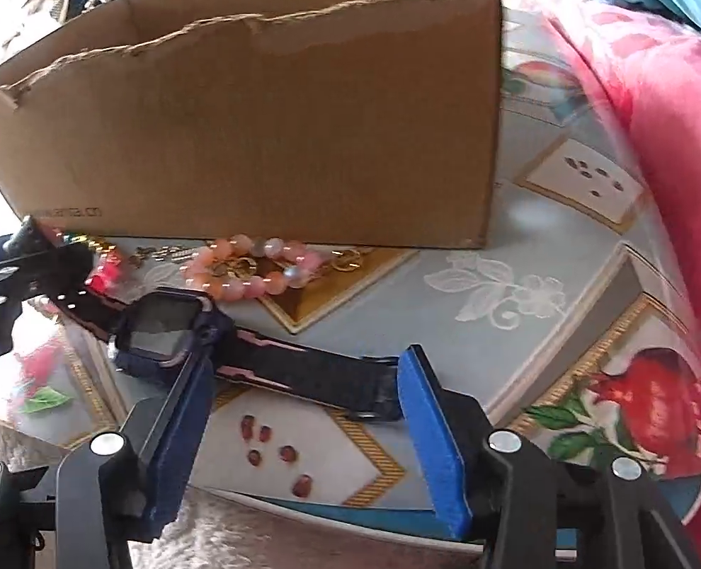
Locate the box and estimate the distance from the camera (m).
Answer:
[251,119], 0.158 m

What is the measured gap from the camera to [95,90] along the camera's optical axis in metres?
0.152

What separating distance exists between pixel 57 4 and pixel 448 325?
2.243 metres

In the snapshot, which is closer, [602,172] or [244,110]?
[244,110]

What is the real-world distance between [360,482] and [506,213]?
0.144m

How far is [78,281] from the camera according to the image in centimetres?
17.0

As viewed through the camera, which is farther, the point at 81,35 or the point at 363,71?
the point at 81,35

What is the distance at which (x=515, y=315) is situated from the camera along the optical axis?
168mm

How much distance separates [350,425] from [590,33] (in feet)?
1.518

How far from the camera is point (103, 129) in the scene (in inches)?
6.66

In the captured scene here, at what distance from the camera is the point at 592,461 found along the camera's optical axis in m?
0.119

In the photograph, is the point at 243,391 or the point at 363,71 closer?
the point at 363,71

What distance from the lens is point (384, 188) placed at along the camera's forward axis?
0.579 feet

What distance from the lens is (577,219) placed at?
7.66 inches

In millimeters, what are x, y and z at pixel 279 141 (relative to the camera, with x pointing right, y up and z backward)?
(-28, 57, -165)

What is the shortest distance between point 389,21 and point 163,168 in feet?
0.404

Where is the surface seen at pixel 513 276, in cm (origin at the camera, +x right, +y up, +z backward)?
(7.1, 0.3, -18.2)

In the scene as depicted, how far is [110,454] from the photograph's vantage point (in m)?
0.067
